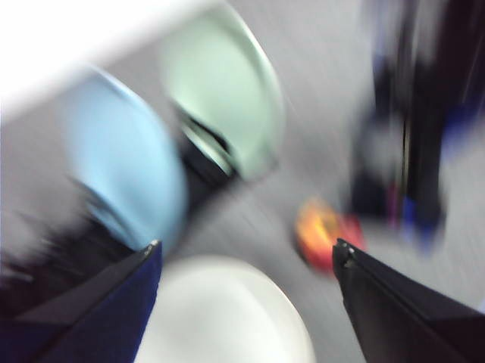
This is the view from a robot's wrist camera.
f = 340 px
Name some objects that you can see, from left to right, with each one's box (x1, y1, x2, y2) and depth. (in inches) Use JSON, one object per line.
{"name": "light blue plate", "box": [64, 70, 187, 254], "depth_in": 17.5}
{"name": "white plate", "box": [136, 256, 315, 363], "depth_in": 15.5}
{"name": "light green plate", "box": [162, 4, 284, 178], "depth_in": 18.8}

